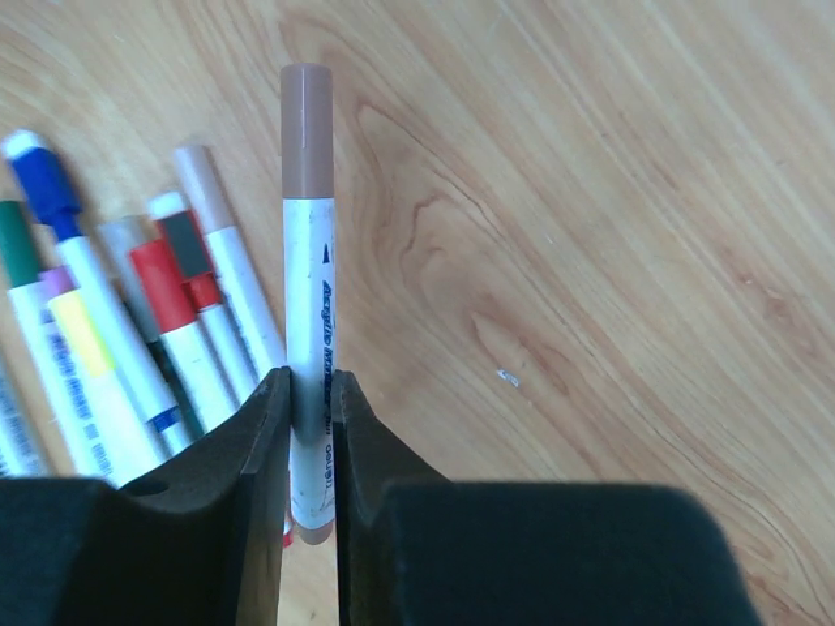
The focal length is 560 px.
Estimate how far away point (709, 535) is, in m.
0.03
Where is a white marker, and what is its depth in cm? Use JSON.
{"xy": [307, 288], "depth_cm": 13.4}
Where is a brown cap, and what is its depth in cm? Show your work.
Position in the image: (304, 127)
Edge pixels: (306, 63), (306, 198)
Span in the image = 198 - 63 = 135 px
Actual span: about 3.0 cm
Distance = focal length * actual span / span in the image = 560 * 3.0 / 135 = 12.4 cm
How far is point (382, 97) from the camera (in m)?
0.19
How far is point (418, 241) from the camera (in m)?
0.20
